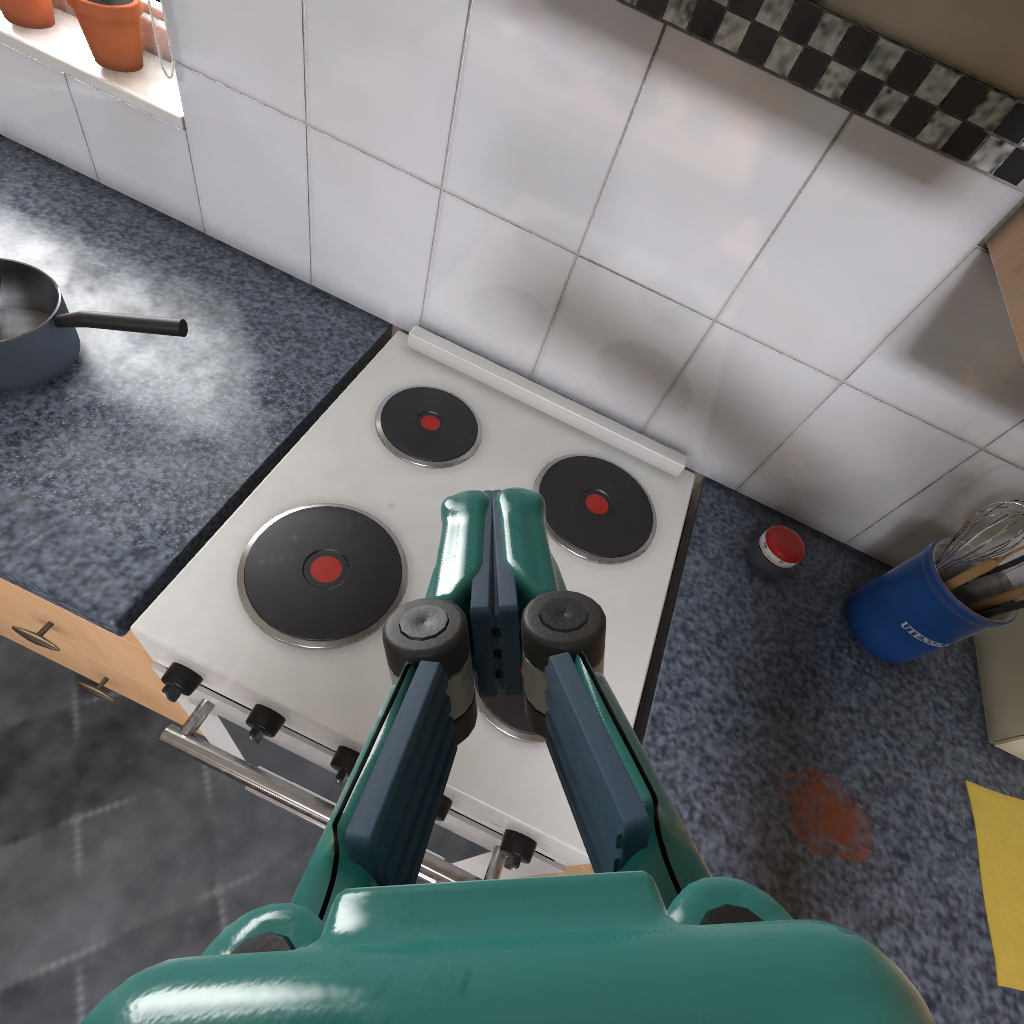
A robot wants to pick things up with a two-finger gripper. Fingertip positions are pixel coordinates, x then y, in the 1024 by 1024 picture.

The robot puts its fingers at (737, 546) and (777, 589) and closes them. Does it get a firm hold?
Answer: No

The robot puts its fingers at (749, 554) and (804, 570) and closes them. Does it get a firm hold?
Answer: Yes

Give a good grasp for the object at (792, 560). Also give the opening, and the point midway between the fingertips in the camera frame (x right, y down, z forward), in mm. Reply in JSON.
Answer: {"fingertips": [[755, 531], [795, 573]], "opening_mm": 81, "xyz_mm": [391, 59, 855]}

